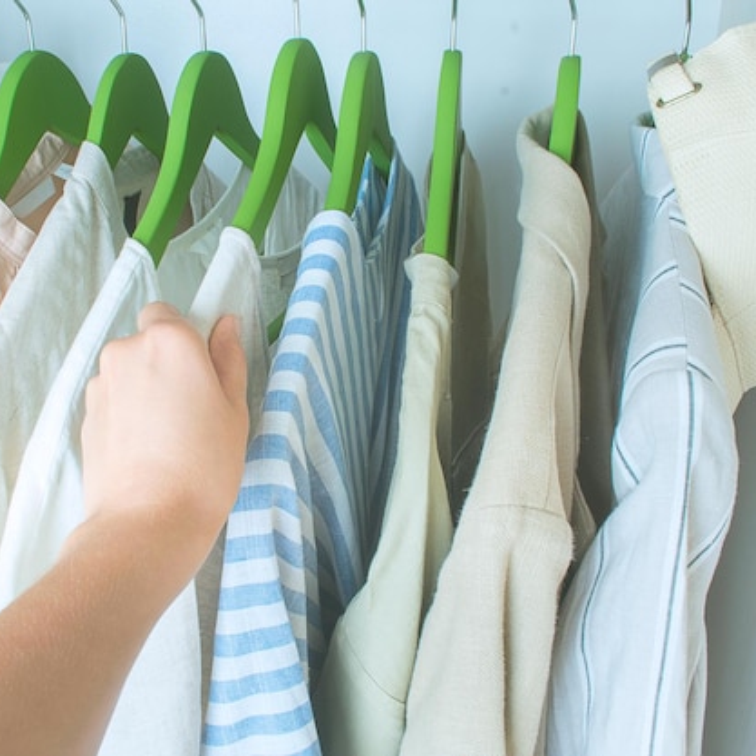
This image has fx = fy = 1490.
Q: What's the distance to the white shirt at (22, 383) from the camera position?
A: Around 0.887 meters.
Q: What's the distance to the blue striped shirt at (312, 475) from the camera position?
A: Around 0.865 meters.
